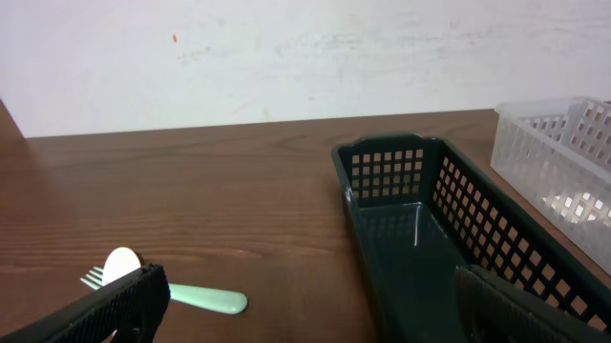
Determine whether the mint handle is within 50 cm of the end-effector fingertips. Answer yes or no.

Yes

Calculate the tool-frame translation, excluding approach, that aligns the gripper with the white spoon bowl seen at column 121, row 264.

Left by 18.5 cm, then down by 14.5 cm

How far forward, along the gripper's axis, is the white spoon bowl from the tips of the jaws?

16.3 cm

